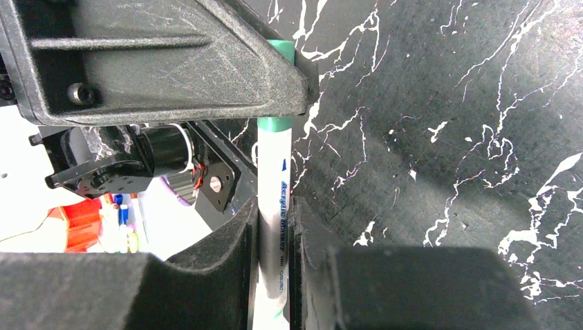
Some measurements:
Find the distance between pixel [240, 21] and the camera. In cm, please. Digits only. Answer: 8.9
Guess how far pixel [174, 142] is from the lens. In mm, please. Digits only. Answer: 356
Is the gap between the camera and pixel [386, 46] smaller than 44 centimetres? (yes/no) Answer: Yes
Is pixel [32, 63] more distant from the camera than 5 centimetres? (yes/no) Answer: Yes
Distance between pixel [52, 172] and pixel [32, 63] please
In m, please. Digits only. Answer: 0.236
